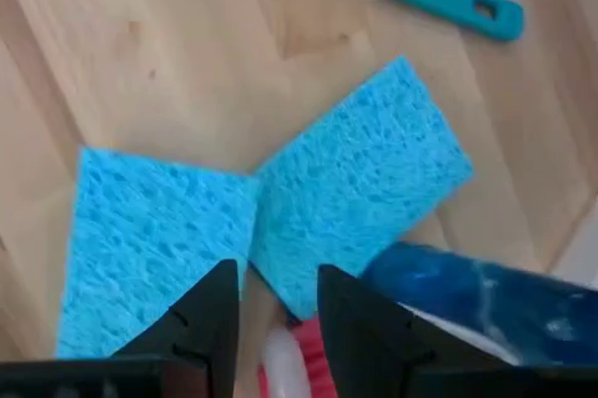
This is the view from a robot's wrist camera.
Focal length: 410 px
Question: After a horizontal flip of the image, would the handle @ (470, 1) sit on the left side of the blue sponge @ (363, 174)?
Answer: yes

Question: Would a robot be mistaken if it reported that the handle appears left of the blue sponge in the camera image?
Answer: yes

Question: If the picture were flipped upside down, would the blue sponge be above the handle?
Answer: yes

